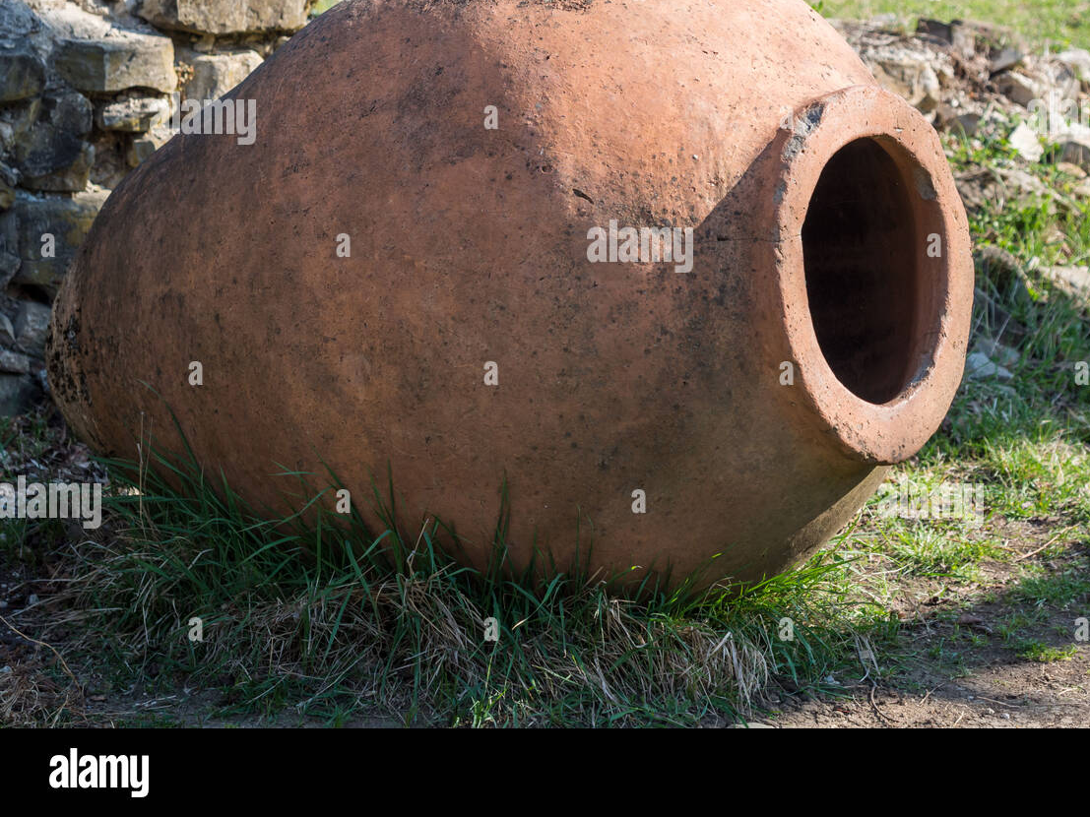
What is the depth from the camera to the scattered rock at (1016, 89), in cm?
555.9
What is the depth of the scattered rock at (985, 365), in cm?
435.9
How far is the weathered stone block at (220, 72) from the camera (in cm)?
398.8
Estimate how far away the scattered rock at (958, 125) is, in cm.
526.6
